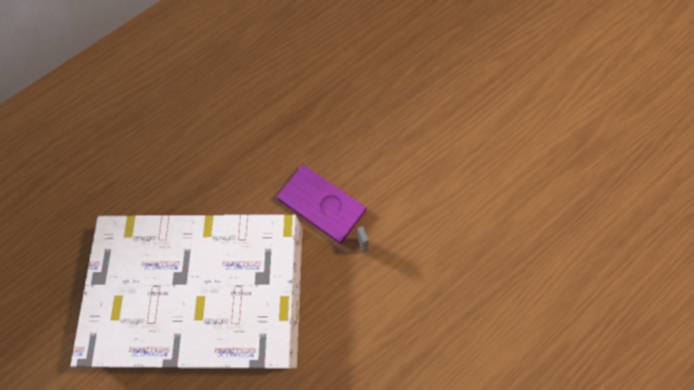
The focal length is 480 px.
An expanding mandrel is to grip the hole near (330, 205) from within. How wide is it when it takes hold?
about 2.4 centimetres

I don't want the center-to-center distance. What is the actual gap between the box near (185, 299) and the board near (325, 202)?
about 0.9 centimetres

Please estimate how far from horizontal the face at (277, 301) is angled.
about 0 deg

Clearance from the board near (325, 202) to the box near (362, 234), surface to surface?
about 1.2 centimetres

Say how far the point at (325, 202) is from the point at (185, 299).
about 17.4 centimetres

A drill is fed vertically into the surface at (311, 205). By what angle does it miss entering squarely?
about 0 deg

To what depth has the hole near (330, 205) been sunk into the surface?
about 0.3 centimetres

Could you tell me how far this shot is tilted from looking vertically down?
about 19 deg

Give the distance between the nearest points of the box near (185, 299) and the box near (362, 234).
about 6.2 centimetres

